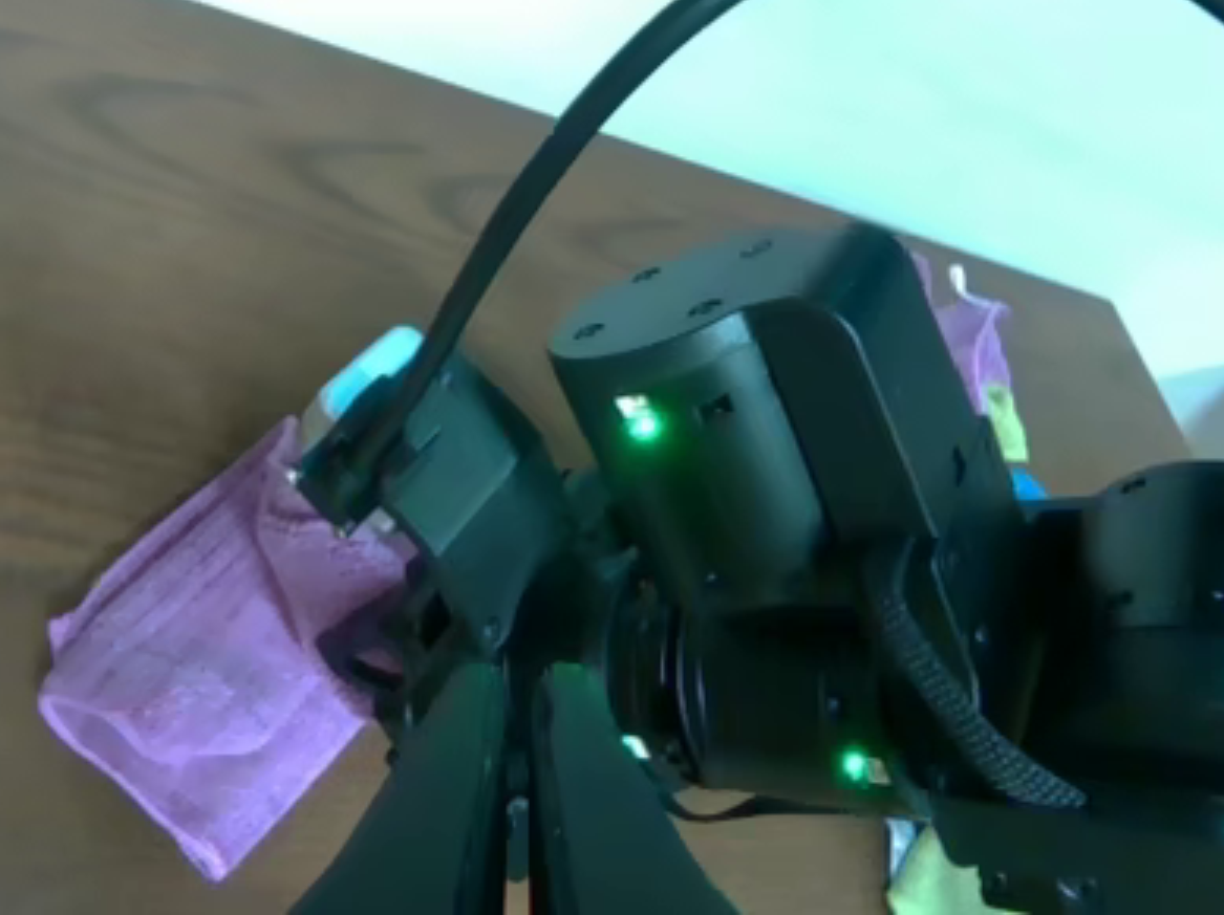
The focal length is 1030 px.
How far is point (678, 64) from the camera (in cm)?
71.6
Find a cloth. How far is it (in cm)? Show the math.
Location: (199, 699)
Opposite edges: (139, 541), (346, 748)
Span in the image = √((346 − 139)² + (748 − 541)²) = 293 px
Physical span ≈ 11.5 cm
Depth = focal length × physical span ÷ span in the image = 1030 × 11.5 ÷ 293 = 40.4 cm
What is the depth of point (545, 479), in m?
0.281
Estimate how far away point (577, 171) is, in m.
0.696
